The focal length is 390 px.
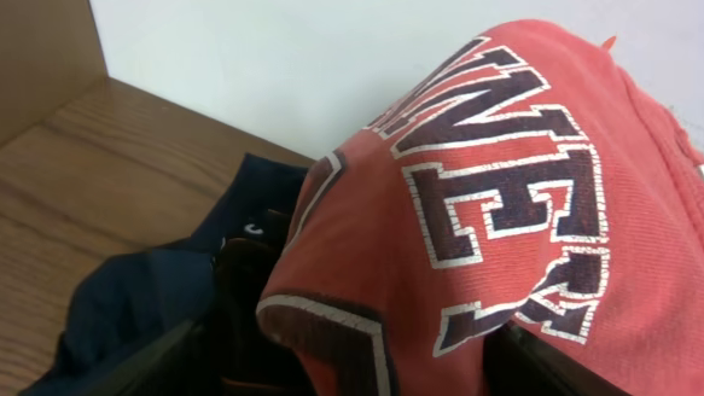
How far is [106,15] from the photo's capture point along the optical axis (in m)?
0.292

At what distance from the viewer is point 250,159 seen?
22.9cm

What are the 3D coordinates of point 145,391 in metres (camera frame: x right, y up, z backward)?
(-0.037, -0.034, -0.068)

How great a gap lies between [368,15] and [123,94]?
8.71 inches

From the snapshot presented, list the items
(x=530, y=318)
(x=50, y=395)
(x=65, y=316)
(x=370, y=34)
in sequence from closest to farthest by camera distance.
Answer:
(x=530, y=318)
(x=50, y=395)
(x=65, y=316)
(x=370, y=34)

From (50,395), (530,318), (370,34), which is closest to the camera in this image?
(530,318)

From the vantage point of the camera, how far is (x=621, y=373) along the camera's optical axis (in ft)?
0.305

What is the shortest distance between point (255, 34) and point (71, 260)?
0.615ft

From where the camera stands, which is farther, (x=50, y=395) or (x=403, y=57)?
(x=403, y=57)

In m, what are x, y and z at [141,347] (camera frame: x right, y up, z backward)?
(-0.102, -0.072, -0.186)

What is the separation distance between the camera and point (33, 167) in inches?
10.42

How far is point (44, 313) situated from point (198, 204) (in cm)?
10.8

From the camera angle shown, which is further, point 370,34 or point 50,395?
point 370,34

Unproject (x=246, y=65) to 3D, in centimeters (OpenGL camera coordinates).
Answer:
(-7.9, 9.9, -29.3)

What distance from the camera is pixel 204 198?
28.4 centimetres

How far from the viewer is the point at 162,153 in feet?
0.986

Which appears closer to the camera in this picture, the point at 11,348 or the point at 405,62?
the point at 11,348

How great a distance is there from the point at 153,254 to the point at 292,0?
0.178 metres

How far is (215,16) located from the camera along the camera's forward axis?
0.892 ft

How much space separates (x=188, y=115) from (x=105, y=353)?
0.205m

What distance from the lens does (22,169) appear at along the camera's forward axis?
0.262 m

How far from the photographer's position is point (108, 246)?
0.242 meters

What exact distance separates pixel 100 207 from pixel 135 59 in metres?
0.130
